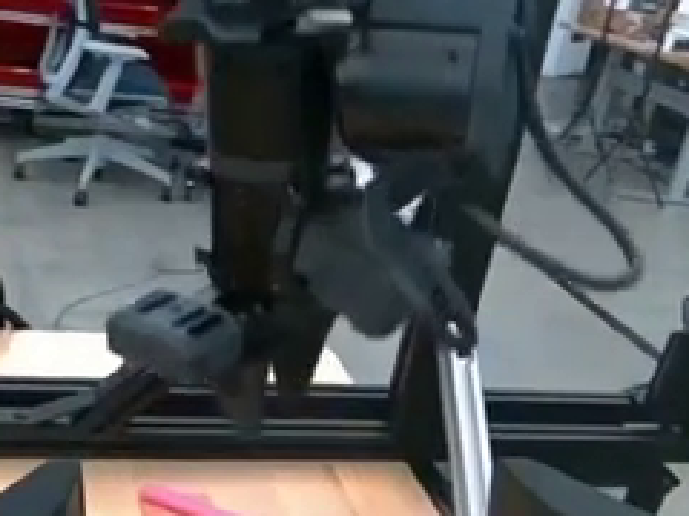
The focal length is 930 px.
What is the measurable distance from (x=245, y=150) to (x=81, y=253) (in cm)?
286.5

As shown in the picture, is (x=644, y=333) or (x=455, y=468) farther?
(x=644, y=333)

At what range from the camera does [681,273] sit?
3.982 m

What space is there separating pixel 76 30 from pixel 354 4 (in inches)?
143.90

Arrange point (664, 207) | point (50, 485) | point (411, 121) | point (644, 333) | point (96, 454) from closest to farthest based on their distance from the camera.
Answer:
1. point (50, 485)
2. point (411, 121)
3. point (96, 454)
4. point (644, 333)
5. point (664, 207)

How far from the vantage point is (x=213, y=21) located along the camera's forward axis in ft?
1.317

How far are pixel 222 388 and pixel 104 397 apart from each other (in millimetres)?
159

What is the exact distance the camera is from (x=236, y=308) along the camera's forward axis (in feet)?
1.414

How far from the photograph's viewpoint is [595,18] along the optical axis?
4999 mm

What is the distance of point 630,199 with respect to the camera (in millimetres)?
4848

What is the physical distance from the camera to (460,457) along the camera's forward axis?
1.963 feet

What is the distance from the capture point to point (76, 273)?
296.8cm

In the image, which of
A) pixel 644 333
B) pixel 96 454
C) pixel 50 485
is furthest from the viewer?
pixel 644 333

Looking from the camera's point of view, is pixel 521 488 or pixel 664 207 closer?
pixel 521 488

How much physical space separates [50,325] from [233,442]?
2.139 metres

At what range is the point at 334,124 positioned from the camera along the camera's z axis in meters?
0.422

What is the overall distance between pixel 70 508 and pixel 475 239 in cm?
53.4

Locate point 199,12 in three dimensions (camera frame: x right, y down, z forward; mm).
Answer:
(-64, -105, 406)

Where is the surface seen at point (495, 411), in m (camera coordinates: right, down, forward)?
(0.110, 0.117, 0.714)

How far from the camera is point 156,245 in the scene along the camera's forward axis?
3363 mm

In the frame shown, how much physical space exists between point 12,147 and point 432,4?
13.330ft

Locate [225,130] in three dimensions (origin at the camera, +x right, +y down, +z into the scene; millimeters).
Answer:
(-53, -55, 408)
